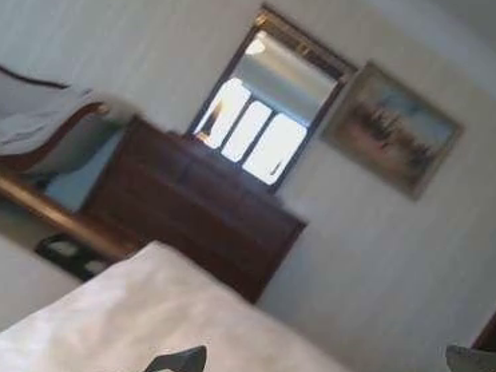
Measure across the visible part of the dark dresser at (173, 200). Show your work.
Physical size ~ 113.8 cm
Opposite edges: (108, 162), (280, 263)
Size in the image = sqrt((280 - 108)**2 + (263 - 162)**2) = 199 px
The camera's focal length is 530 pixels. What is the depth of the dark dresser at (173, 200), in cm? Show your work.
Depth = focal length * physical size / size in the image = 530 * 113.8 / 199 = 303.1 cm
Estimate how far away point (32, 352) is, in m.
0.75
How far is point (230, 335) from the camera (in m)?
1.24
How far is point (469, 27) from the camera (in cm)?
336.9
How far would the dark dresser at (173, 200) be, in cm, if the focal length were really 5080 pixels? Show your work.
Depth = focal length * physical size / size in the image = 5080 * 113.8 / 199 = 2905.0 cm
